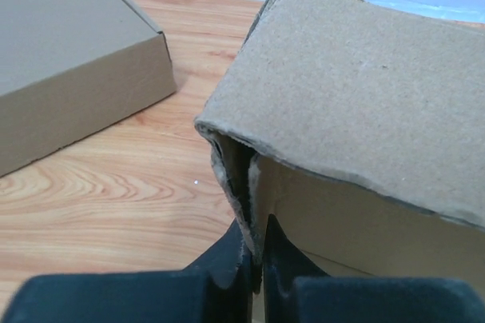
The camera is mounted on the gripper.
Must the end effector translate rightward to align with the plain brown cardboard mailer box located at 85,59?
No
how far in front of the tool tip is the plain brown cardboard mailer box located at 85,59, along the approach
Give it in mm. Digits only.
146
